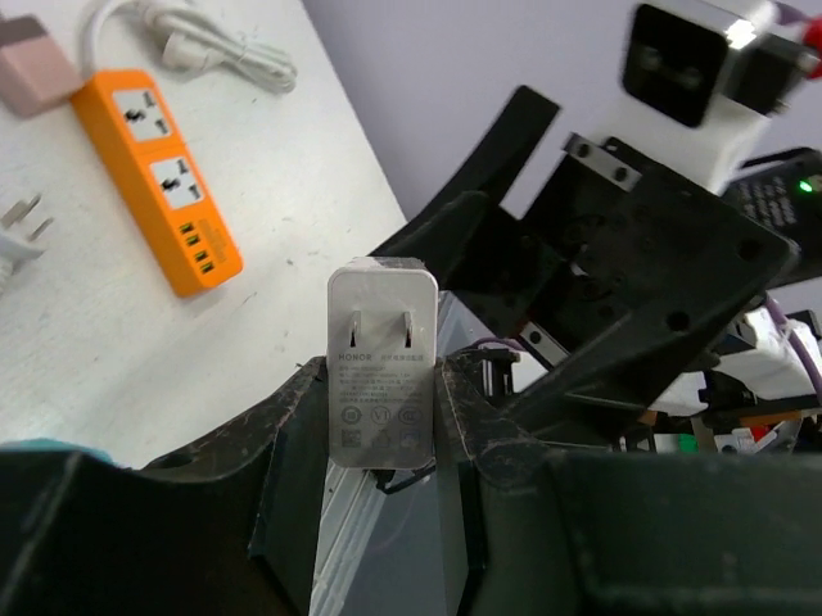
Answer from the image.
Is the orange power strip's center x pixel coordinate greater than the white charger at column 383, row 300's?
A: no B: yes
A
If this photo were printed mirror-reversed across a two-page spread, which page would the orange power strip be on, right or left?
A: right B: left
A
